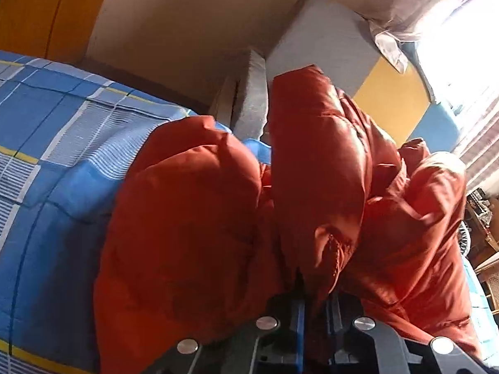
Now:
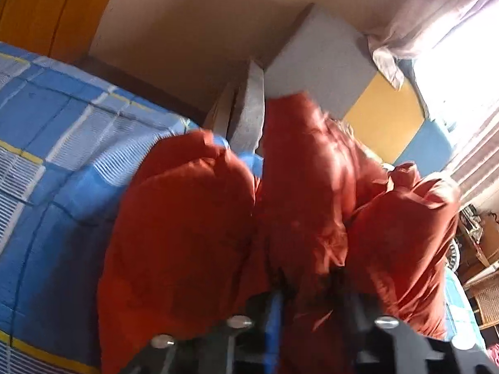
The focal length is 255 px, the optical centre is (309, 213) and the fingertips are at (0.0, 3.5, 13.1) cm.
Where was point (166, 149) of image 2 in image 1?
[165, 137]
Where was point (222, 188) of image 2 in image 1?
[225, 176]
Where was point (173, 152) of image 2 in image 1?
[172, 140]
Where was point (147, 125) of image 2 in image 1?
[145, 116]
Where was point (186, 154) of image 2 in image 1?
[186, 140]
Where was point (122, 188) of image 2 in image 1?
[119, 181]
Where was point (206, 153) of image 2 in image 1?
[207, 138]
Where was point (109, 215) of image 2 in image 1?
[105, 210]
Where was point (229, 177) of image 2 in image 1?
[231, 163]
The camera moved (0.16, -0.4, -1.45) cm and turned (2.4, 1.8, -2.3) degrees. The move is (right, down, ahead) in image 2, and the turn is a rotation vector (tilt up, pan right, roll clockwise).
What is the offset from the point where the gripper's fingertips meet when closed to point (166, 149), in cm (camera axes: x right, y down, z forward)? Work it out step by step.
In image 1: (165, 137)
Lens distortion: too large to triangulate
Depth ≈ 14.9 cm
Right of the camera ≈ -9.6 cm
Down from the camera ≈ -4.3 cm
Offset = (right, down, depth) - fingertips = (-9.6, -4.3, 14.9) - (0.0, 3.5, 13.1) = (-9.6, -7.8, 1.8) cm
Between the fingers? no
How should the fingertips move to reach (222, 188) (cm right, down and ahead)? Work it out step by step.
In image 1: (225, 176)
Lens distortion: too large to triangulate
Depth ≈ 13.8 cm
Right of the camera ≈ -4.9 cm
Down from the camera ≈ -1.4 cm
Offset = (right, down, depth) - fingertips = (-4.9, -1.4, 13.8) - (0.0, 3.5, 13.1) = (-4.9, -4.9, 0.7) cm
Between the fingers? no
